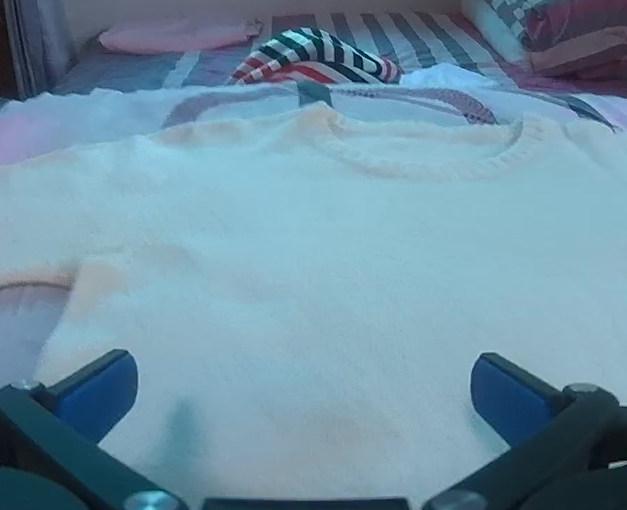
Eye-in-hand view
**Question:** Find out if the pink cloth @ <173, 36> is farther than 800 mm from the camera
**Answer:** Yep.

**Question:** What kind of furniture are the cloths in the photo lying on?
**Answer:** A bed

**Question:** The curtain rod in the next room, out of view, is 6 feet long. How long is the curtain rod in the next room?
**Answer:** The curtain rod in the next room is 6 feet long.

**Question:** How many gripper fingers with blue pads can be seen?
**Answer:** There are two gripper fingers with blue pads.

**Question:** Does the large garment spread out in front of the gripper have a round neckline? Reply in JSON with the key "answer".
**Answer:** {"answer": "yes"}

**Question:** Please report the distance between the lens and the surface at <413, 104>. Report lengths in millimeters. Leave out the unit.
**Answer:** 388

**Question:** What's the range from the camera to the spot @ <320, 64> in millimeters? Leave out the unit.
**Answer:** 827

